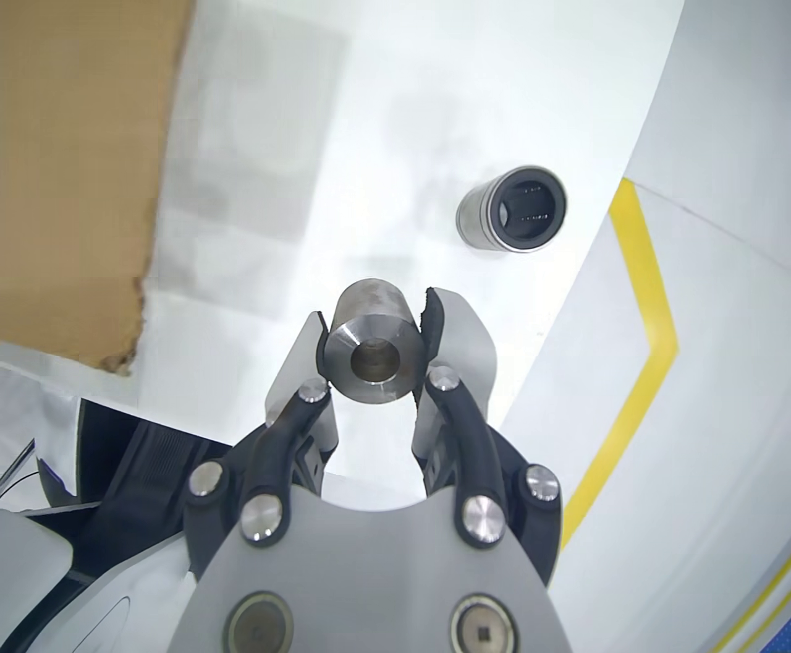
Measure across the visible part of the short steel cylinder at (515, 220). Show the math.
Real size ~ 4.9 cm
Opposite edges: (496, 178), (529, 251)
Apparent size = sqrt((529 - 496)**2 + (251 - 178)**2) = 80 px
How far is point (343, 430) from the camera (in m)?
0.290
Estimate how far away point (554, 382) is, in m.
0.945
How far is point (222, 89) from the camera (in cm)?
21.6
